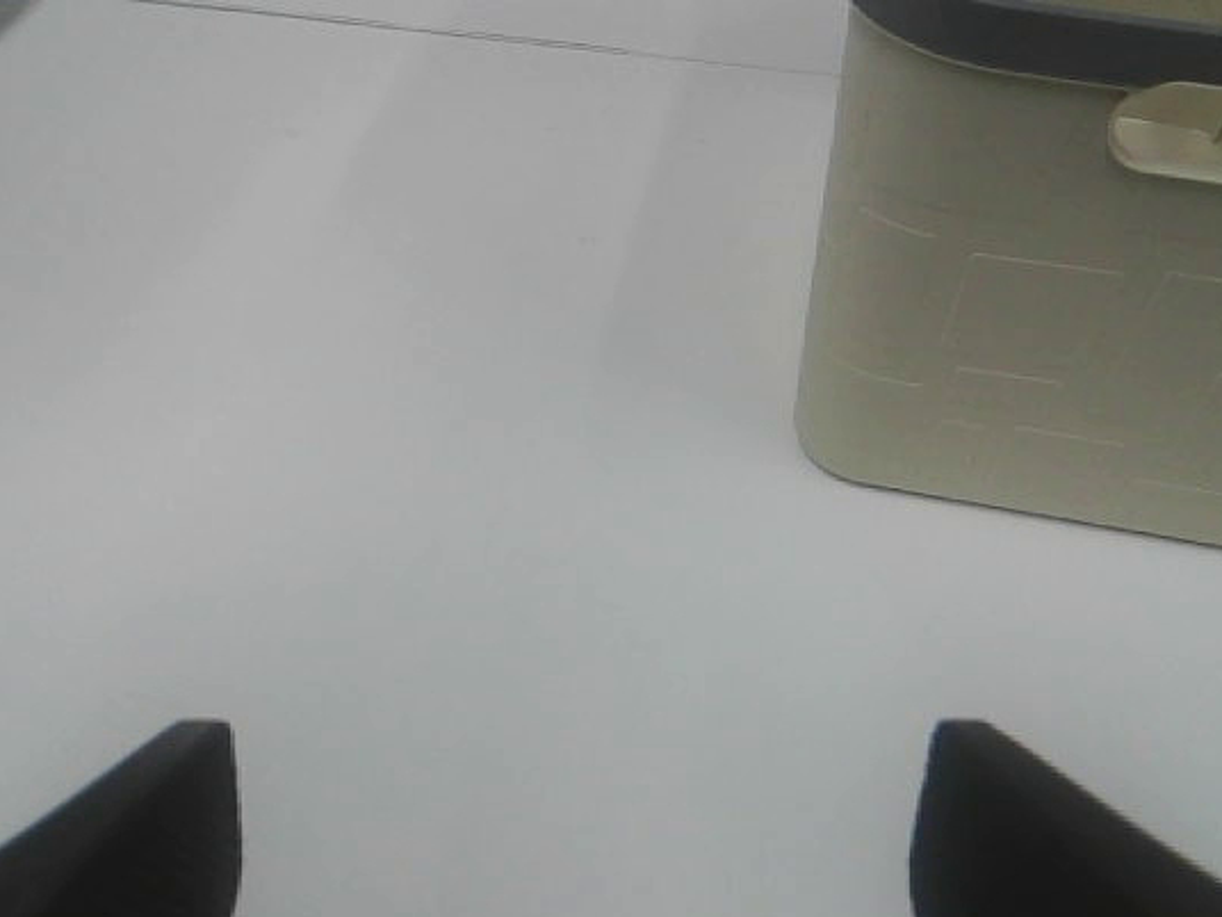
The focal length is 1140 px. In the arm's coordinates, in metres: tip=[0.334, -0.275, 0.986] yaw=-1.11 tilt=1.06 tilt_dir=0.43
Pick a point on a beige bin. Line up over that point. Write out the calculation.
Beige bin: pixel (1056, 299)
Where the gripper would land: below the image
Error right in the image ≈ 0.168 m
Error up in the image ≈ 0.238 m
Image right, in the arm's axes = (cos(yaw), sin(yaw)) = (cos(-1.11), sin(-1.11)) = (0.445, -0.896)
Image up, in the arm's axes = (-sin(yaw), cos(yaw)) = (0.896, 0.445)
Move = error right × image right + error up × image up = 0.168 × (0.445, -0.896) + 0.238 × (0.896, 0.445) = (0.288, -0.045) m
Goal = tip + move = (0.334, -0.275) + (0.288, -0.045) = (0.622, -0.320) m
Distance to move = √(0.288² + (-0.045)²) = 0.291 m
Lined up before the move (within 0.02 m)? 0.291 ≥ 0.02, so no
